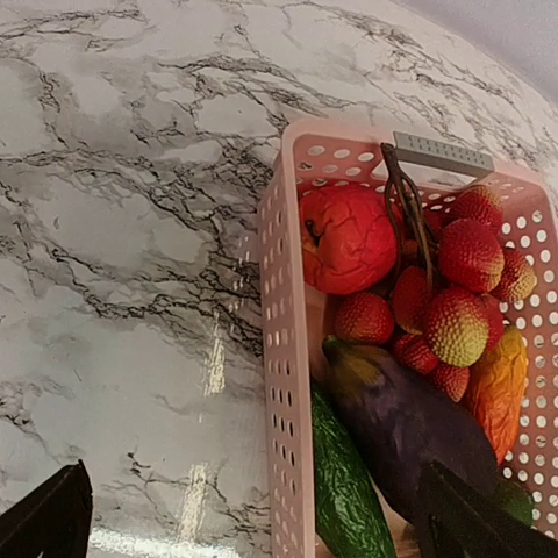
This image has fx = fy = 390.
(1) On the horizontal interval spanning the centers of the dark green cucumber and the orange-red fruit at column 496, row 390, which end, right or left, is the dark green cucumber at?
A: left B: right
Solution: A
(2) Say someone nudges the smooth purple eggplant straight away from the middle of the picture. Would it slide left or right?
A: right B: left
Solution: A
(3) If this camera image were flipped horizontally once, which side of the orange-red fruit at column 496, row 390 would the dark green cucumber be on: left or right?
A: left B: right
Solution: B
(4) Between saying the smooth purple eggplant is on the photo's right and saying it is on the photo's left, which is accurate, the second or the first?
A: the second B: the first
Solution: B
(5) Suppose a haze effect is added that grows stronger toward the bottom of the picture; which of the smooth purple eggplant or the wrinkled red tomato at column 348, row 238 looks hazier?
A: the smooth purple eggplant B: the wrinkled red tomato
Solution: A
